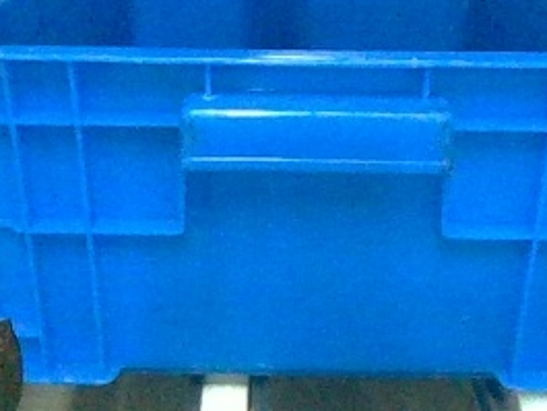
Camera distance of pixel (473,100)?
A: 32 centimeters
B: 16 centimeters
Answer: A
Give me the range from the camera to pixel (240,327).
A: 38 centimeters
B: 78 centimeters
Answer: A
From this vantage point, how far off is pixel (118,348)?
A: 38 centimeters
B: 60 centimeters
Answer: A
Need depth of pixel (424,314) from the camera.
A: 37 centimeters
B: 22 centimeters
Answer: A
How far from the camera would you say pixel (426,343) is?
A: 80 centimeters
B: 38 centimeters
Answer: B
